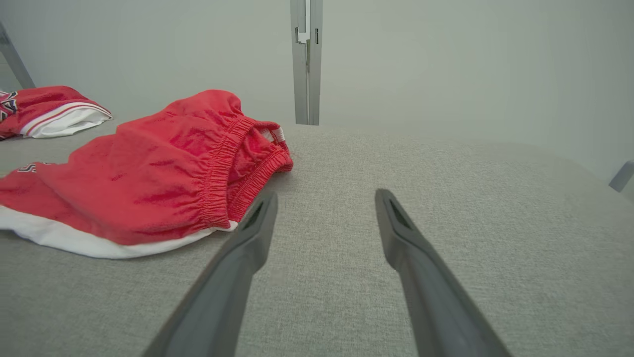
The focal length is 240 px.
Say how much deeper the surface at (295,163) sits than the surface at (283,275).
12.7 cm

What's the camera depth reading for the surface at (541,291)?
18.8 cm

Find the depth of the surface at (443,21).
56.6 cm

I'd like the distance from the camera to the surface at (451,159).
35.0 cm

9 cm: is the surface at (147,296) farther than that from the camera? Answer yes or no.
yes

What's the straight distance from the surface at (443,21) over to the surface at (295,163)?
53.7 cm

